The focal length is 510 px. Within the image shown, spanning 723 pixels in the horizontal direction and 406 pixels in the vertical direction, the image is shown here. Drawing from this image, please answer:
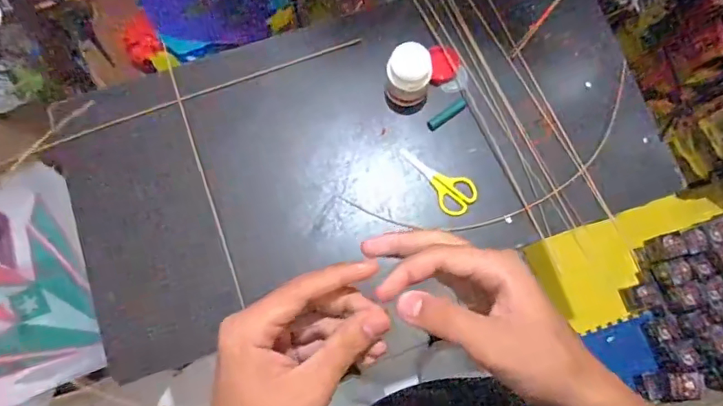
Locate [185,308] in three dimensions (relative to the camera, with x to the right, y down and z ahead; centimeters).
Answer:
(-25.4, 15.3, 73.3)

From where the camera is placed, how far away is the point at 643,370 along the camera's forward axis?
1.320m

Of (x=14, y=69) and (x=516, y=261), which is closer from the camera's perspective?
(x=516, y=261)

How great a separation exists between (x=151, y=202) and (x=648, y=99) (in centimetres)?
136.6

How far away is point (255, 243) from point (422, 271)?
1.324ft

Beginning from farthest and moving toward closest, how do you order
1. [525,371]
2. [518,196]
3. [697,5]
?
1. [697,5]
2. [518,196]
3. [525,371]

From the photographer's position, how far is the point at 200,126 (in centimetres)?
70.1

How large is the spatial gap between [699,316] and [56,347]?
1.408 m

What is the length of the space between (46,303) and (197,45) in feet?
2.385

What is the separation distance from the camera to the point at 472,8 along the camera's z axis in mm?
737

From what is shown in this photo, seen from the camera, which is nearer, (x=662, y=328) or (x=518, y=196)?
(x=518, y=196)

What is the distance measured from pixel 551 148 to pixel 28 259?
3.050 feet

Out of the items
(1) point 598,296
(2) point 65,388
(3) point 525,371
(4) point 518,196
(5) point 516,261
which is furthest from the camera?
(1) point 598,296

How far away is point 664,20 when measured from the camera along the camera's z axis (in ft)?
4.375

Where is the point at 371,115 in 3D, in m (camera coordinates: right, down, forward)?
(0.014, -0.123, 0.716)

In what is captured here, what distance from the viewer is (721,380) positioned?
117.6 centimetres

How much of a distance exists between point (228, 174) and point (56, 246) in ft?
1.583

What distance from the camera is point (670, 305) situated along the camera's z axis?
128.2cm

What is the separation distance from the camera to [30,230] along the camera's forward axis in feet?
3.102

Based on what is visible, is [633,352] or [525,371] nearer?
[525,371]

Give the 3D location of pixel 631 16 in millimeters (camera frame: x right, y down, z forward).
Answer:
(751, -518, 1410)

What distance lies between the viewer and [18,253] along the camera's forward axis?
3.073 feet

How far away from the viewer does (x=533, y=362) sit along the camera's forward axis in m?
0.289
